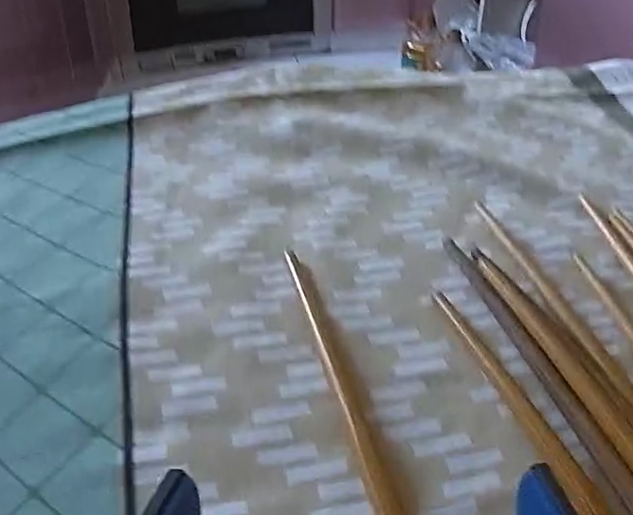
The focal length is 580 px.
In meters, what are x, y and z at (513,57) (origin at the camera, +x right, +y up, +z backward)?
(0.555, 0.593, -1.561)

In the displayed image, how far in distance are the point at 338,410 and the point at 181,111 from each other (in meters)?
0.20

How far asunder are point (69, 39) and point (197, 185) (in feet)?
5.60

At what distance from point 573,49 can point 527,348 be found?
4.227 feet

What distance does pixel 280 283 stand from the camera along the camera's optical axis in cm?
19.9

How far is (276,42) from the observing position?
2338 millimetres

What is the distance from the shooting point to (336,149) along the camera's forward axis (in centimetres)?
26.8

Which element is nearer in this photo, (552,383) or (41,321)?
(552,383)

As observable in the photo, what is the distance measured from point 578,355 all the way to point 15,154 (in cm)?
28.0

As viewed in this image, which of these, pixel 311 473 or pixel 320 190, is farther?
pixel 320 190

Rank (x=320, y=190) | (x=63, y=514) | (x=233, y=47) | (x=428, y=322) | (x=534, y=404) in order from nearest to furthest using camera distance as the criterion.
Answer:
(x=63, y=514)
(x=534, y=404)
(x=428, y=322)
(x=320, y=190)
(x=233, y=47)

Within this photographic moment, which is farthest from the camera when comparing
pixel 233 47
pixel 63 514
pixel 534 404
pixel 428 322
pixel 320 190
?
pixel 233 47

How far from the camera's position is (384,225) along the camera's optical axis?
225 millimetres

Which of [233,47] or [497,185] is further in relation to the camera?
[233,47]

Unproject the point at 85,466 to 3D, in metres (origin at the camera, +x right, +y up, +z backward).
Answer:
(-0.064, -0.055, -0.144)

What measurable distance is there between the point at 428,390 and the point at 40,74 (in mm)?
1486

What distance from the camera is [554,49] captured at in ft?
4.32

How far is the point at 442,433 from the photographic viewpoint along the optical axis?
0.15 meters

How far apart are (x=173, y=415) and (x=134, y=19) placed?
7.696ft

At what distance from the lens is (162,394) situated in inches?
6.41

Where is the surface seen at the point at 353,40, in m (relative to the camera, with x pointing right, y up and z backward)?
(0.148, 0.934, -2.385)

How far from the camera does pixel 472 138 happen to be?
282 mm

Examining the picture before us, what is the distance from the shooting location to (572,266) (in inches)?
8.08
